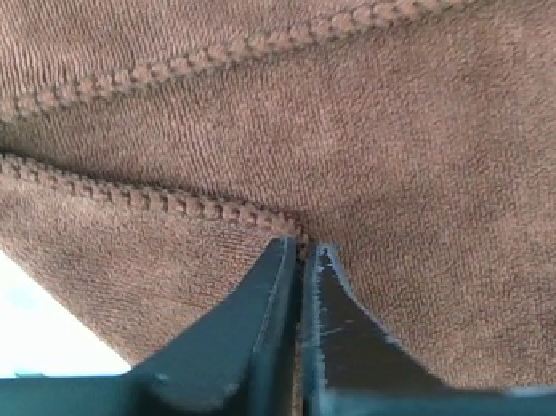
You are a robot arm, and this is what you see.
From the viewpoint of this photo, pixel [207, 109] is 15 centimeters away.
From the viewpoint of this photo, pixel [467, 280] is 16 centimeters away.
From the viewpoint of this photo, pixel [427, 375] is 7 centimeters away.
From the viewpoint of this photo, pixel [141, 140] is 16 centimeters away.
